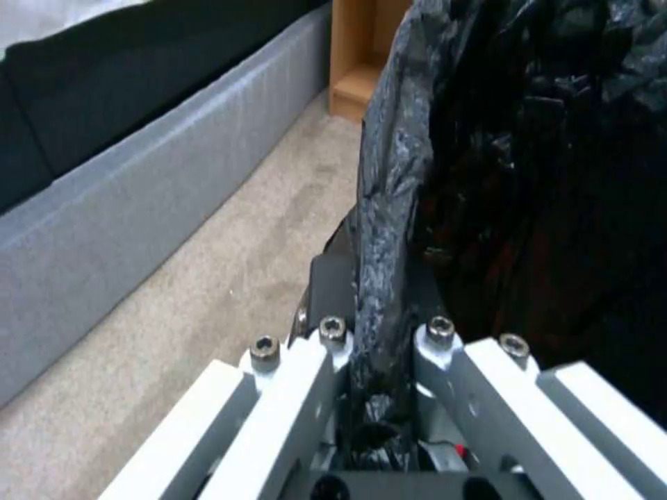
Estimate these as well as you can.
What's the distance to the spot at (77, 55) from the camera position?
44.9 centimeters

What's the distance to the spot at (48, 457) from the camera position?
43.7 centimeters

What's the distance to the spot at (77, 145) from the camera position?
48.0 centimeters

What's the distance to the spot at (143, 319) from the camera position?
56.8 centimeters

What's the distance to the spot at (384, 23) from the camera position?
112.0 centimeters

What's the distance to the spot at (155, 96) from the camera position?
57.3 centimeters

